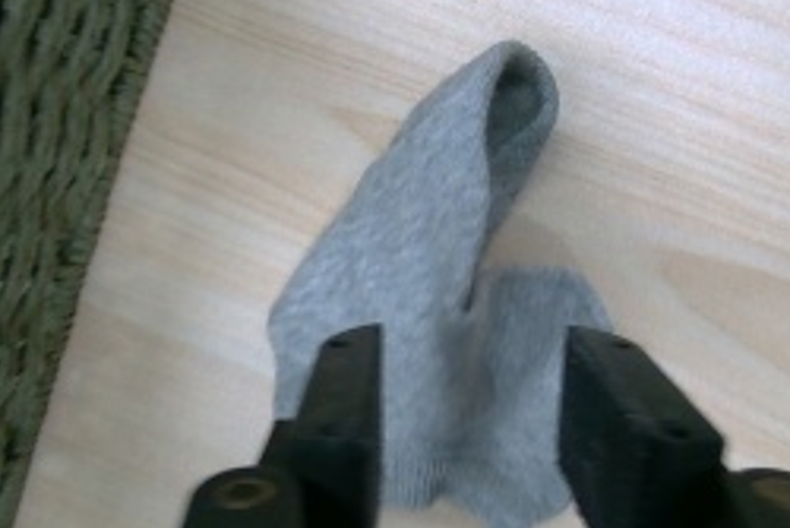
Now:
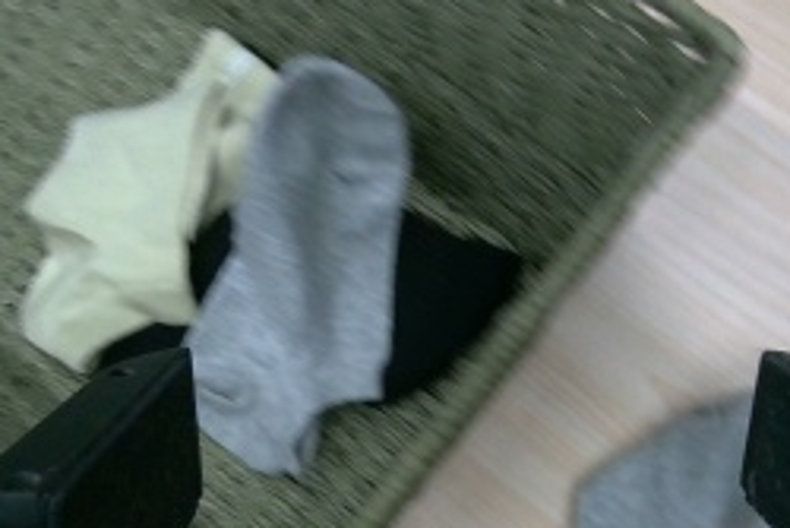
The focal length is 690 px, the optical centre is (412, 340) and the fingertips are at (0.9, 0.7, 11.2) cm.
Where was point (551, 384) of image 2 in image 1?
[193, 172]
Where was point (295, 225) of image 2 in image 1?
out of view
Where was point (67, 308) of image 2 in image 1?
out of view
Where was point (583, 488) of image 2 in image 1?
[276, 316]
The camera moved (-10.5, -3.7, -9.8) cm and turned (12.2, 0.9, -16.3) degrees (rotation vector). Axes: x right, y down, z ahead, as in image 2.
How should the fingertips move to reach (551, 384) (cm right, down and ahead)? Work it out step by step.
In image 1: (193, 172)
Lens distortion: small
Without the rotation = (193, 172) rotated by (-12.2, -0.9, 16.3) degrees = (223, 266)
Shift in x = 223 - 551 = -328 px
Pixels from centre = 223 - 412 = -189 px
Depth = (focal length * move right - pixels from centre * move ahead) / shift = (690 * (-10.5) - (-189) * (-9.8)) / (-328) = (-7245 - 1852.2) / (-328) = -9097.2 / (-328) = 27.7 cm
Right of the camera = (x - centre x) * depth / focal length = (551 - 412) * 27.7 / 690 = 5.6 cm
Down from the camera = (y - centre y) * depth / focal length = (384 - 340) * 27.7 / 690 = 1.8 cm
Offset = (right, down, depth) - fingertips = (5.6, 1.8, 27.7) - (0.9, 0.7, 11.2) = (4.7, 1.1, 16.5) cm
Between the fingers? no
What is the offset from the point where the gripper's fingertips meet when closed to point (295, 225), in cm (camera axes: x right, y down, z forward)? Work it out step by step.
In image 1: out of view, so can't triangulate
Depth: about 22.5 cm
Right of the camera = (x - centre x) * depth / focal length = (295 - 412) * 22.5 / 690 = -3.8 cm
Down from the camera = (y - centre y) * depth / focal length = (225 - 340) * 22.5 / 690 = -3.8 cm
Offset = (right, down, depth) - fingertips = (-3.8, -3.8, 22.5) - (0.9, 0.7, 11.2) = (-4.7, -4.5, 11.3) cm
Between the fingers? no
